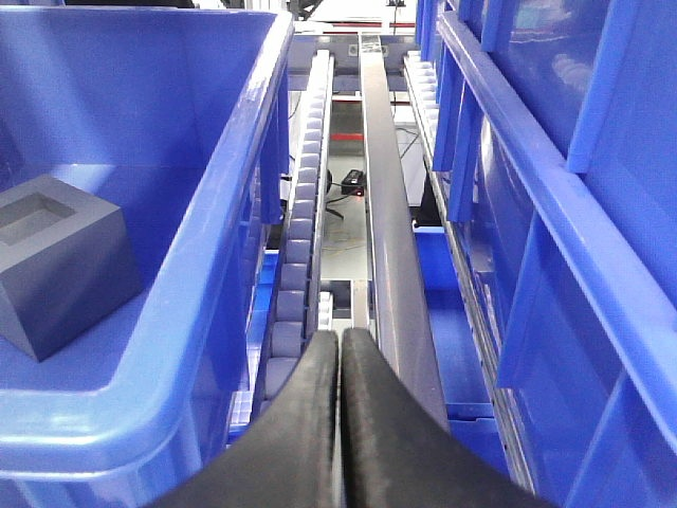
Left of the end effector or right of it, where's the roller rail located at (302, 243)? Tell me briefly. Left.
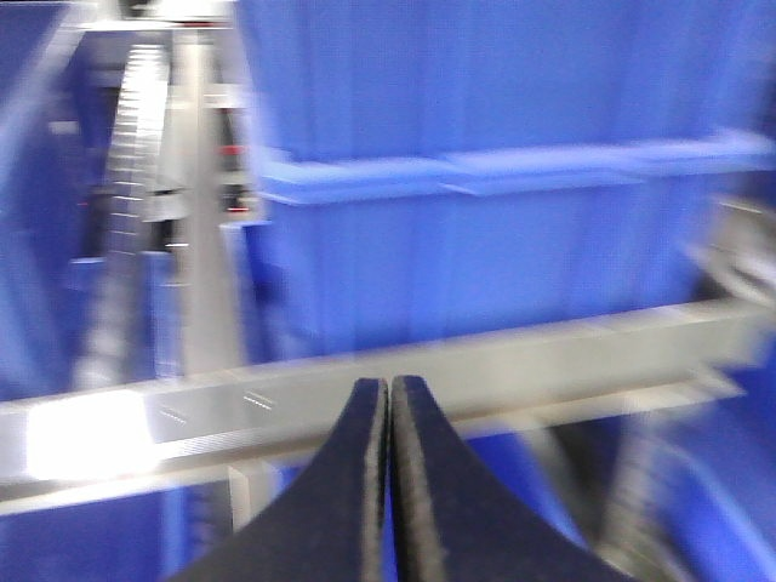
Left of the end effector or right of it, where's the metal rack bar located at (485, 363)? Tell me briefly. Right.
